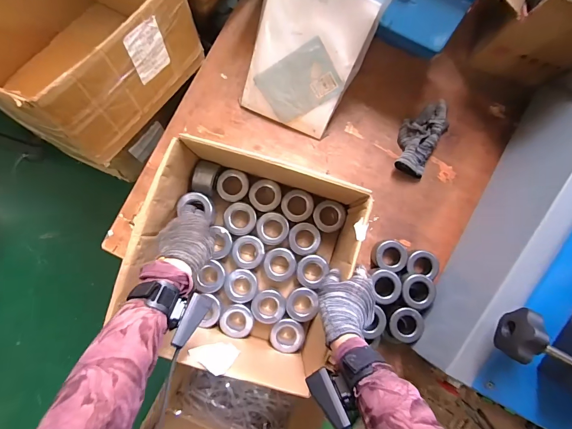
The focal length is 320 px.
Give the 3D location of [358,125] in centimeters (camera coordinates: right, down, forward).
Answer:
(14.9, -18.3, 66.4)

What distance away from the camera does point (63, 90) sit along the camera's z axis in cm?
44.8

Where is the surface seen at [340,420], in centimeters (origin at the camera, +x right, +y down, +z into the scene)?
(6.1, 22.8, 35.9)

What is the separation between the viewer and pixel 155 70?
0.56 m

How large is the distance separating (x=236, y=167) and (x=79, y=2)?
0.50 meters

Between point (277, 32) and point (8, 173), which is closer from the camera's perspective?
point (277, 32)

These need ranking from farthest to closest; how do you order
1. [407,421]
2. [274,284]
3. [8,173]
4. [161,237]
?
1. [8,173]
2. [274,284]
3. [161,237]
4. [407,421]

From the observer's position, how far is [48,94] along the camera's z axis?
43.4 cm

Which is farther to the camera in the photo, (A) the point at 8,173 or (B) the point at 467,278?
(A) the point at 8,173

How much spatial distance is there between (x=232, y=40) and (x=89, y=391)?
633 mm

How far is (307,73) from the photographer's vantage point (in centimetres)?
58.2

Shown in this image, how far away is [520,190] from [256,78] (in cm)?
50.7

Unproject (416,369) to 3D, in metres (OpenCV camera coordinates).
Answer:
(0.258, 0.307, 0.641)

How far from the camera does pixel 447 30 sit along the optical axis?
501 mm

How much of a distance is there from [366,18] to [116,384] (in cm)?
59.5

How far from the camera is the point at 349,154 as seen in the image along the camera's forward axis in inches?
26.16

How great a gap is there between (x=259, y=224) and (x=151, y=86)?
0.31 m

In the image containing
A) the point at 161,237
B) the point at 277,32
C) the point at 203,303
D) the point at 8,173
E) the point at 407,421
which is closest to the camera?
the point at 407,421

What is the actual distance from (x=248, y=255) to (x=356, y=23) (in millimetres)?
446

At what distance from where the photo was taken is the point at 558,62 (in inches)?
22.14

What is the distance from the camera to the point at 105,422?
29.0 cm

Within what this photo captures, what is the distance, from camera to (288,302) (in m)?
0.60

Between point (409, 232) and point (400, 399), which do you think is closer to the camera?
point (400, 399)
